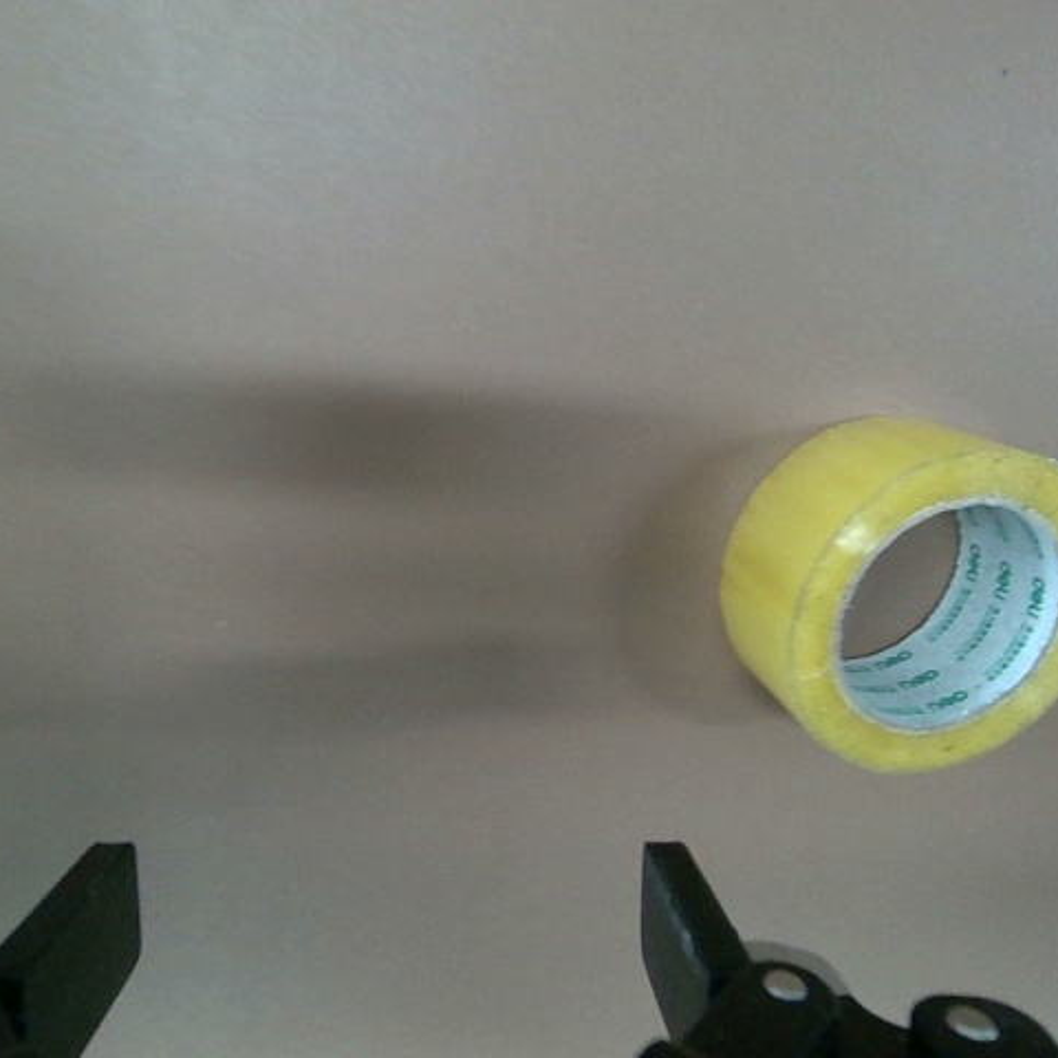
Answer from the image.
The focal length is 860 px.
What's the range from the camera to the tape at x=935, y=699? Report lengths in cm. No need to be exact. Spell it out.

twenty-nine centimetres

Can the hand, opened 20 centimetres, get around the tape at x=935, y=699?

yes

